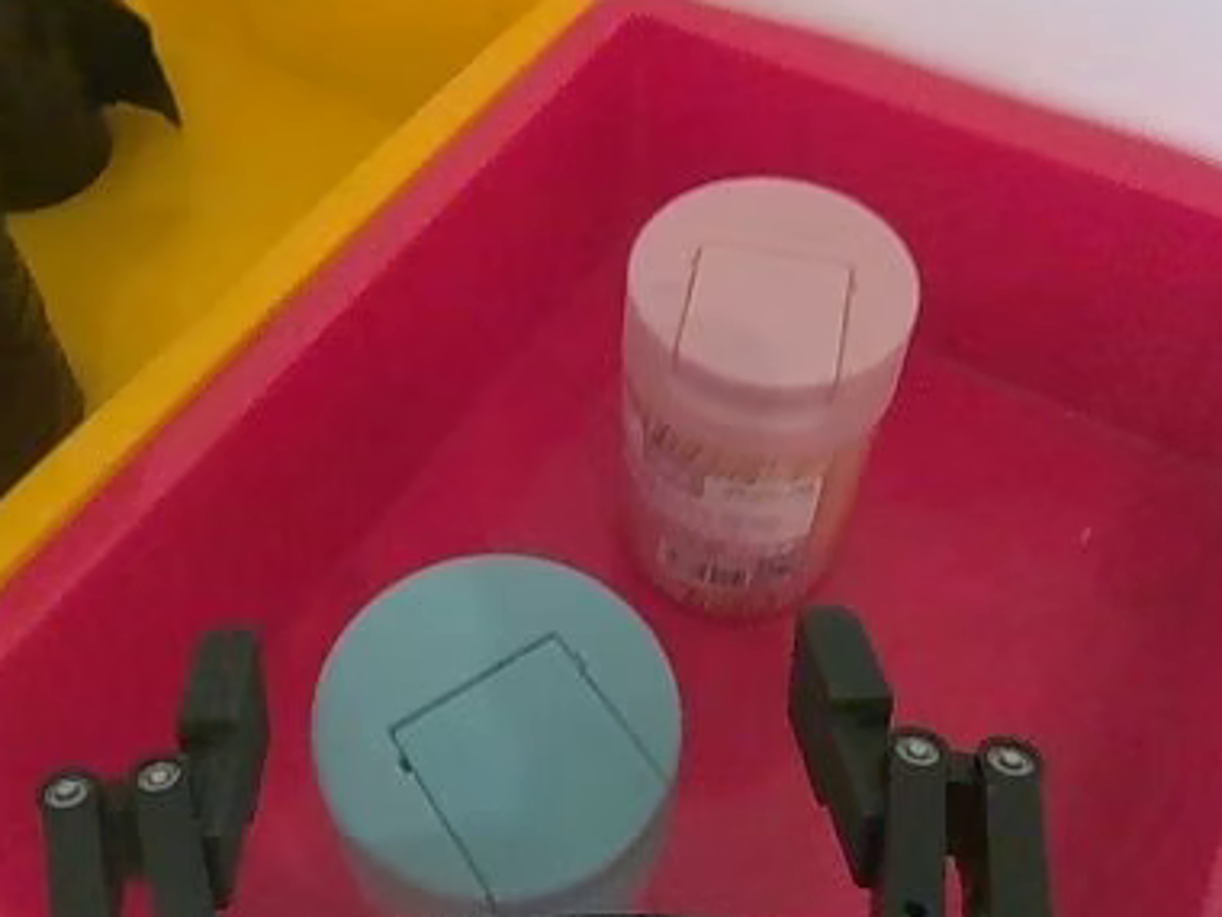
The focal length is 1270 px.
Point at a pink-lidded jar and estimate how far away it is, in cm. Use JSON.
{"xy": [763, 390], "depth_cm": 20.5}
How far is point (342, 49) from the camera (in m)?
0.364
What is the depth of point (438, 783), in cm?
16.2
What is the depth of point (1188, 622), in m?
0.255
